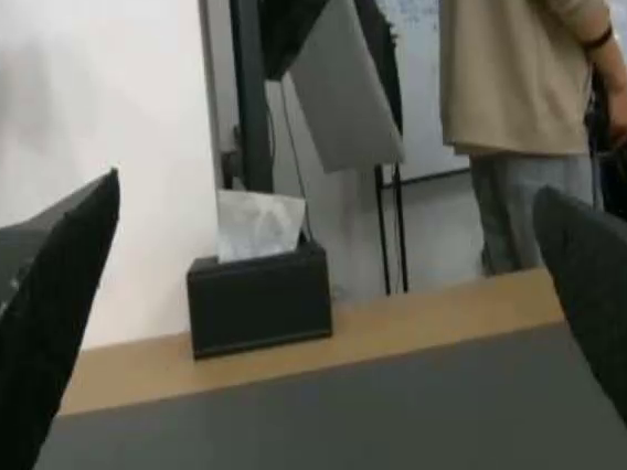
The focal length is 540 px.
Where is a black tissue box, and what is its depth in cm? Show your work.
Location: (259, 303)
Edge pixels: (190, 310), (329, 289)
Size in the image = √((329 - 190)² + (310 - 289)²) = 141 px
Actual size ≈ 19.5 cm
Distance from the camera = focal length · actual size / size in the image = 540 · 19.5 / 141 = 74.7 cm
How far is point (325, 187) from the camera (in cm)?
315.7
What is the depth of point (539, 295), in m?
0.79
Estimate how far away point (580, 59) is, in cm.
129.7
